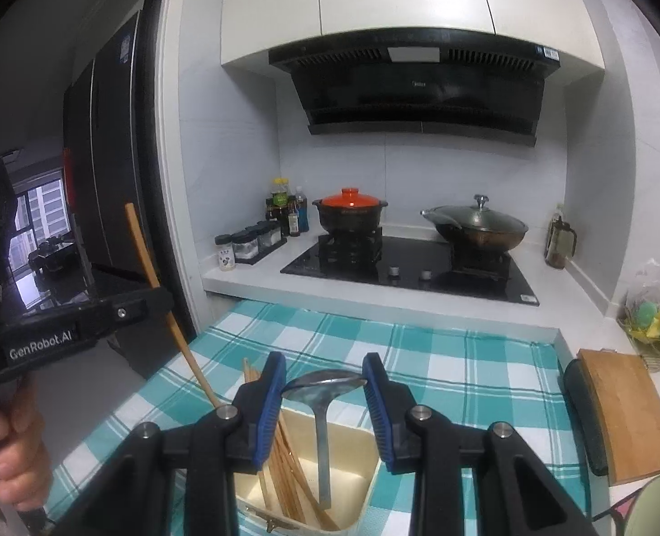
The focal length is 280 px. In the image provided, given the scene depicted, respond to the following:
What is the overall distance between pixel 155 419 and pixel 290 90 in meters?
1.278

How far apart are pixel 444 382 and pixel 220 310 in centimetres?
73.0

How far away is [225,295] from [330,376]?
2.641 feet

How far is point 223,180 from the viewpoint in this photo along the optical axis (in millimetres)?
873

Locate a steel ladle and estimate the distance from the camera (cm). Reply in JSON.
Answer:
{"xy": [323, 393], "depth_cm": 11.3}

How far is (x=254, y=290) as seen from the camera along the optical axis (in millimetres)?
764

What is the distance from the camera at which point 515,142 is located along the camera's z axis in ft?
2.635

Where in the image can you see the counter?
(572, 348)

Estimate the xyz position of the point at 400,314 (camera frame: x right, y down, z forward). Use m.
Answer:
(0.164, 0.108, 0.628)

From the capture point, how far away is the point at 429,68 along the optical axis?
68.0 cm

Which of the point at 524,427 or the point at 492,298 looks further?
the point at 492,298

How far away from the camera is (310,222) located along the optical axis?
4.121ft

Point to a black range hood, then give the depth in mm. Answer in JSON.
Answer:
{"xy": [418, 91], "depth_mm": 760}

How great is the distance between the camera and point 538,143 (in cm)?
77.9

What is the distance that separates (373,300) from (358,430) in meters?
0.409

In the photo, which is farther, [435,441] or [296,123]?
[296,123]

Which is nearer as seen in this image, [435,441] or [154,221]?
[435,441]

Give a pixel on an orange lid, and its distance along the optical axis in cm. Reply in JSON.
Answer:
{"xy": [350, 199], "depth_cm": 85.9}

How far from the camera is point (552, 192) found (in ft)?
2.695

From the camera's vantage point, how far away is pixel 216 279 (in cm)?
80.8

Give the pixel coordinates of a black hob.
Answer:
[418,267]

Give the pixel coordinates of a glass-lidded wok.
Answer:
(477,231)

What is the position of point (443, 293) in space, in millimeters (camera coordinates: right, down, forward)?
(293, 61, 670)
